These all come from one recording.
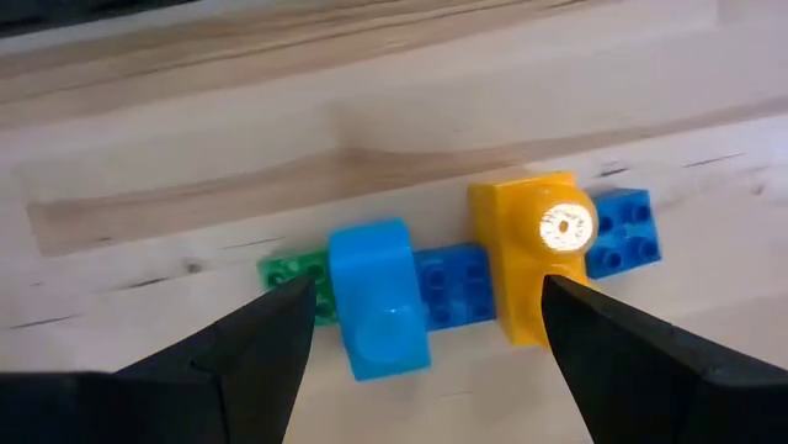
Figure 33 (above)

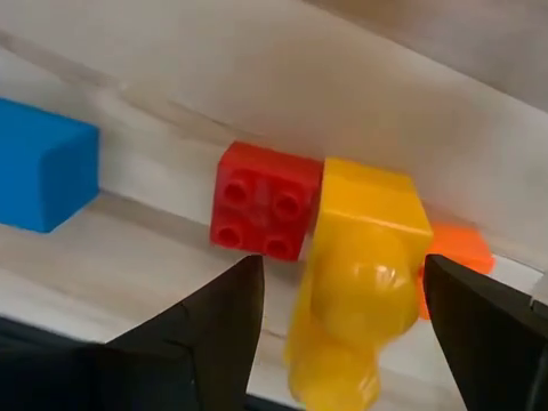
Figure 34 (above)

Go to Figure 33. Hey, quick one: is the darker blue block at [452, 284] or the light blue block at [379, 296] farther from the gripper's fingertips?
The darker blue block.
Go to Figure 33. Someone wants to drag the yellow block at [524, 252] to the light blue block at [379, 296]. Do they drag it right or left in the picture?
Left.
